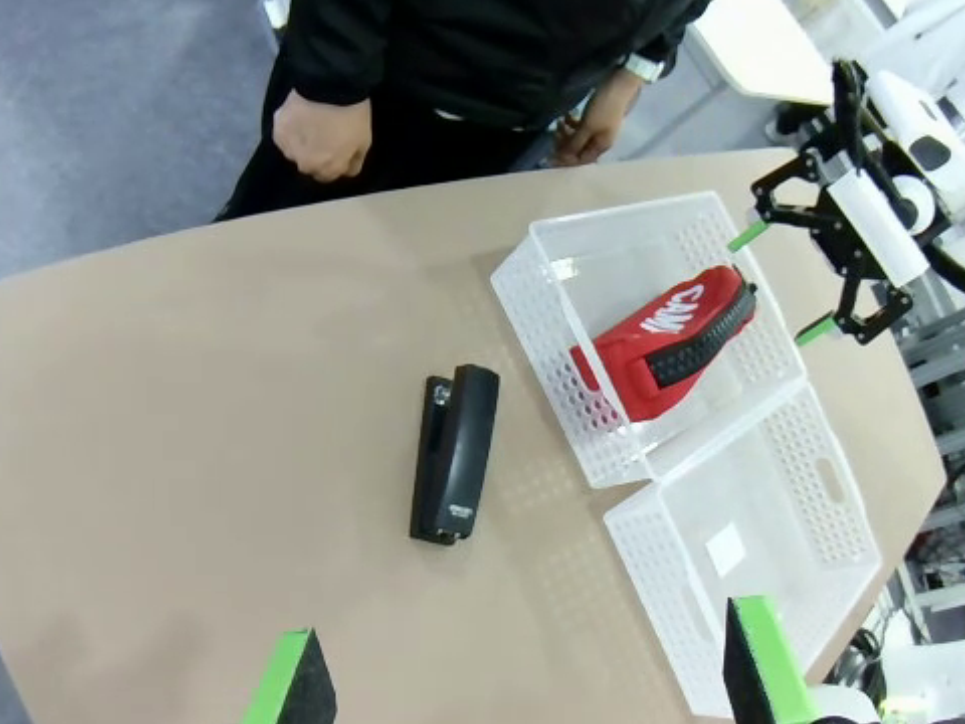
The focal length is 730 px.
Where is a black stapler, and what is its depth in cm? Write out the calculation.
Pixel: (459, 413)
Edges: (444, 544), (464, 364)
Span in pixels = sqrt((464 - 444)**2 + (544 - 364)**2) = 181 px
Physical span ~ 11.8 cm
Depth = focal length * physical span / span in pixels = 730 * 11.8 / 181 = 47.6 cm
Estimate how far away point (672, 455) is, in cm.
56.6
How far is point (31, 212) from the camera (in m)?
1.252
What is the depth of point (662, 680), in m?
0.556
